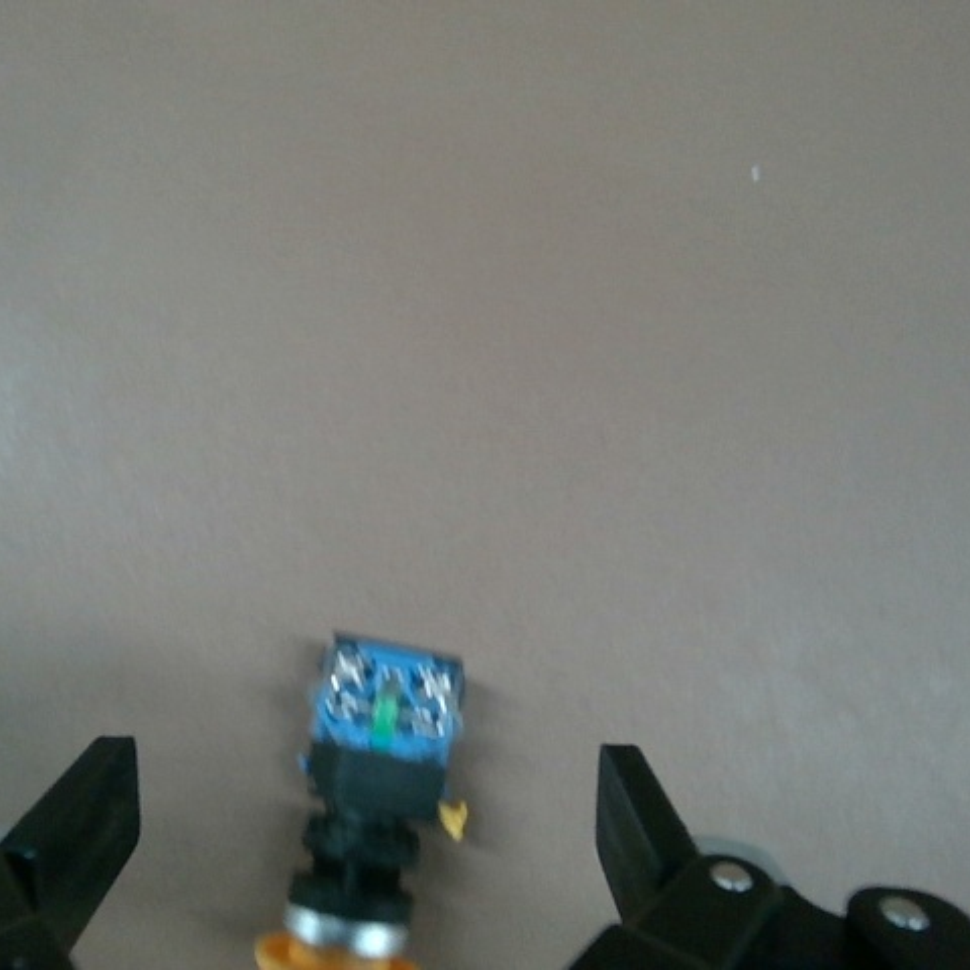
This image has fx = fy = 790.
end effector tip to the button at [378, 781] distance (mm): 11
